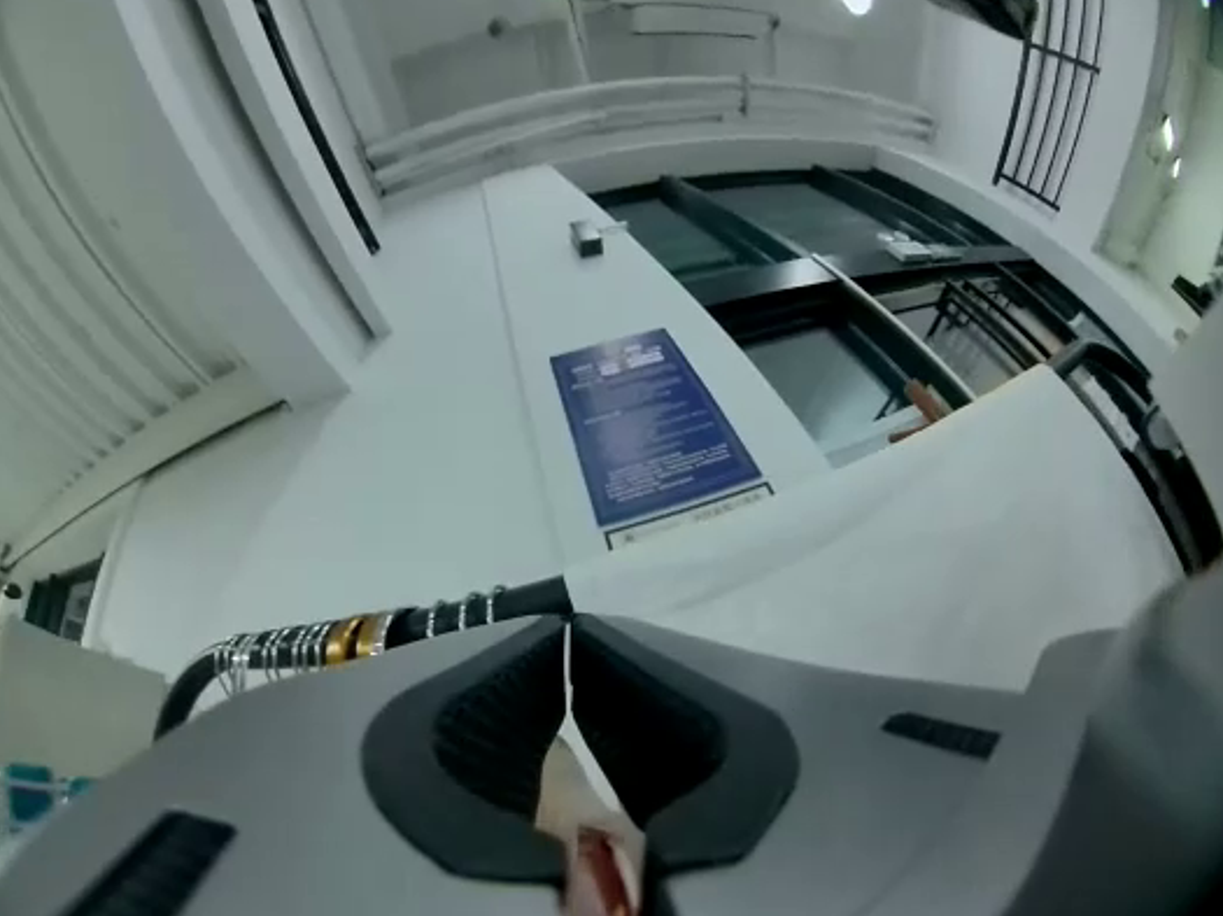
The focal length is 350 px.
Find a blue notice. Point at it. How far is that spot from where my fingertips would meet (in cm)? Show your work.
Where the fingertips would meet: at (590, 606), depth ≈ 11.0 cm
Blue notice: at (660, 434), depth ≈ 65.6 cm
Forward = object depth - fingertip depth = 65.6 - 11.0 = 54.6 cm
Right of the fingertips ≈ 17.1 cm
Down from the fingertips ≈ -7.3 cm
Distance = sqrt(forward^2 + right^2 + down^2) = sqrt(54.6^2 + 17.1^2 + (-7.3)^2) = 57.7 cm
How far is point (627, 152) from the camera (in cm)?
239.7
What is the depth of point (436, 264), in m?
1.409
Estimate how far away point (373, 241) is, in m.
1.762
